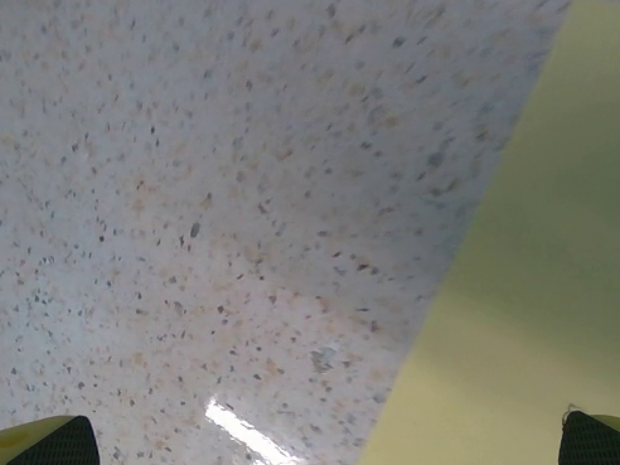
Q: How far would the fingers have to move in a straight line to touch the paper at (572, 279)?
A: 8.6 centimeters.
